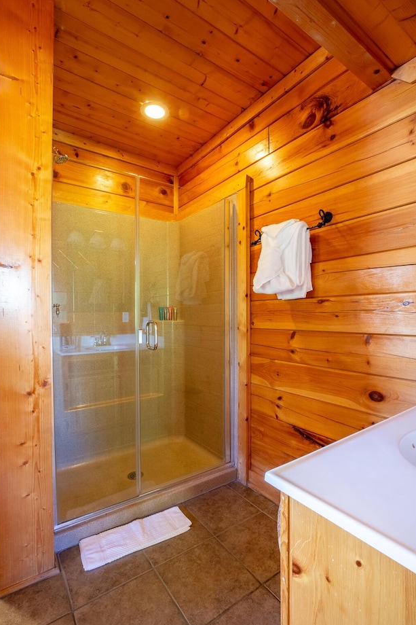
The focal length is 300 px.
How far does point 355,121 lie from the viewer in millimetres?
1449

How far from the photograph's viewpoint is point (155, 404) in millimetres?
2402

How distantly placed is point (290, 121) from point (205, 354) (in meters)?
1.68

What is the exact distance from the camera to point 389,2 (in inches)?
41.3

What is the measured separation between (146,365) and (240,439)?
35.2 inches

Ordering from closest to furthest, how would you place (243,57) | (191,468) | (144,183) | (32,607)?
(32,607) → (243,57) → (191,468) → (144,183)

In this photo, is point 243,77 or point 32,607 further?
point 243,77

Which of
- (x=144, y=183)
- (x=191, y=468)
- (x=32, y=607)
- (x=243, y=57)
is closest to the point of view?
(x=32, y=607)

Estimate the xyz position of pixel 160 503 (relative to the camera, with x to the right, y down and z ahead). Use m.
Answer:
(-0.29, 1.16, 1.81)

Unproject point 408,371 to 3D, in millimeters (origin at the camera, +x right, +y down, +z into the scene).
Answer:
(837, 248, 1243)

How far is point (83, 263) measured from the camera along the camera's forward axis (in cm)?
211

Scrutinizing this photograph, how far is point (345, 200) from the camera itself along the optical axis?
1.49 m

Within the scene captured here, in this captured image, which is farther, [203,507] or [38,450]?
[203,507]

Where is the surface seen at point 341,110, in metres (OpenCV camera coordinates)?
(0.67, -1.02, 1.52)

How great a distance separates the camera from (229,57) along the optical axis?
1714 millimetres

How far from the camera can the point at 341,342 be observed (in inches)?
59.1

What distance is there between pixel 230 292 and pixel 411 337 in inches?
49.1

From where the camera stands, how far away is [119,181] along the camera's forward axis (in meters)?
2.54

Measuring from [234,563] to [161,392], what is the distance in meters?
1.26

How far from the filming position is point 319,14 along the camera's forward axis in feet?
3.44

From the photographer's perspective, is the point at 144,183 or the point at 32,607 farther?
the point at 144,183

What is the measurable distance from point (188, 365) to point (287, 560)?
1.98m

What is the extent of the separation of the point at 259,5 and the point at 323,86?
0.48 m
